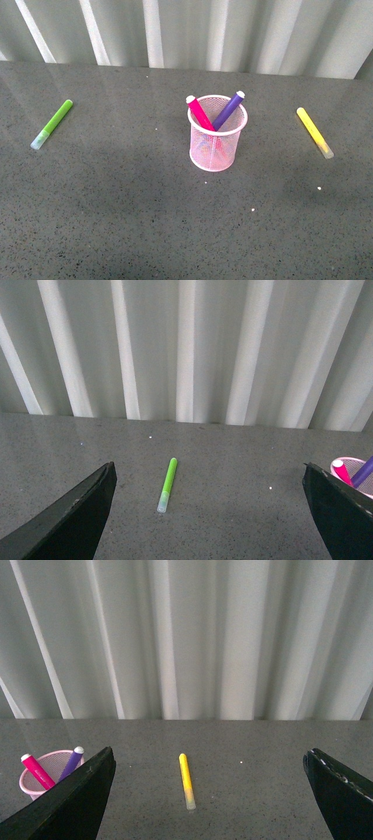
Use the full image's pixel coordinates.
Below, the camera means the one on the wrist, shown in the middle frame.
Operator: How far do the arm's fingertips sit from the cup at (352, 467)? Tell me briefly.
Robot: The distance from the fingertips to the cup at (352, 467) is 429 mm.
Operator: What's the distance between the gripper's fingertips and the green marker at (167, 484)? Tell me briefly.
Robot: The gap between the jaw tips and the green marker at (167, 484) is about 373 mm.
